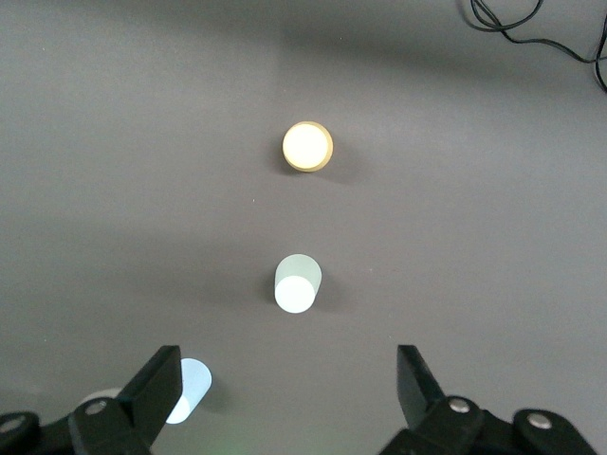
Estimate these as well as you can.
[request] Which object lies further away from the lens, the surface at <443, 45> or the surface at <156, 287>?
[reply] The surface at <156, 287>.
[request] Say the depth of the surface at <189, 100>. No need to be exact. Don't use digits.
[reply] Fifty-five centimetres.
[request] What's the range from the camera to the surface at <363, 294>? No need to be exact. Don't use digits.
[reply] Sixty centimetres.
